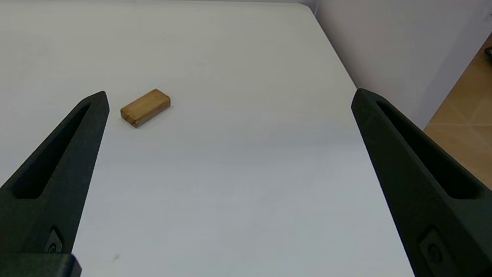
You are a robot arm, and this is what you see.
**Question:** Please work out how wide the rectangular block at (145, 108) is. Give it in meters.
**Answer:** That'd be about 0.032 meters.

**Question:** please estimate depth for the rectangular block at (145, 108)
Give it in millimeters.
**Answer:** That's 394 millimeters.

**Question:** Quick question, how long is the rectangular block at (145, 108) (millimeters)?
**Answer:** Somewhere around 63 millimeters.

